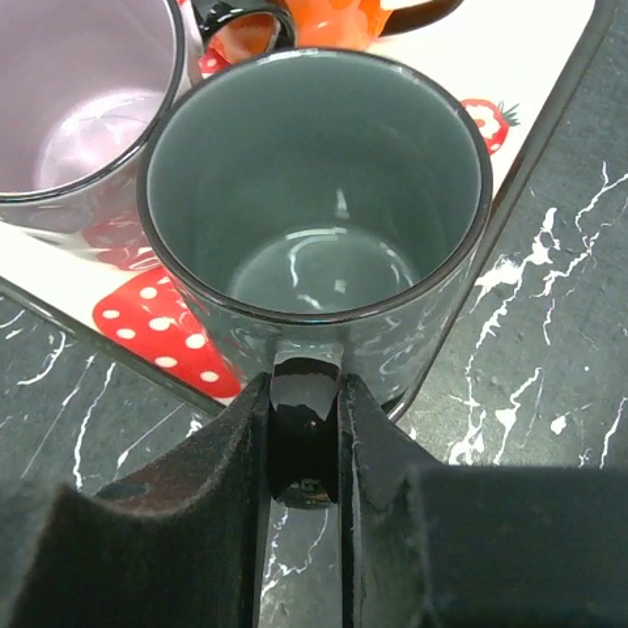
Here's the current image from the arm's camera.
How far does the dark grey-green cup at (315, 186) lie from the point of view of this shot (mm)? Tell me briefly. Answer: The dark grey-green cup at (315, 186) lies at roughly 180 millimeters from the camera.
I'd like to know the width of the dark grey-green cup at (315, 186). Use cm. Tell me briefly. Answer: For the dark grey-green cup at (315, 186), the width is 8 centimeters.
